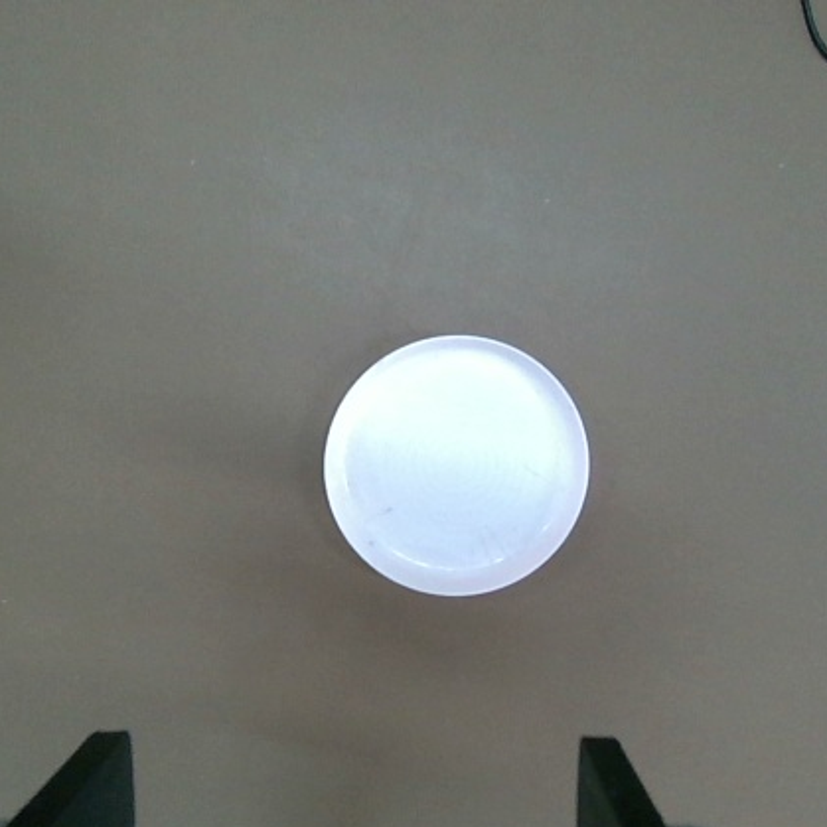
Tell me if the white round plate would slide into a 5.7 inches opening without touching the sides.

Nope

What depth would a depth sensor at the camera report for the white round plate?

21.4 inches

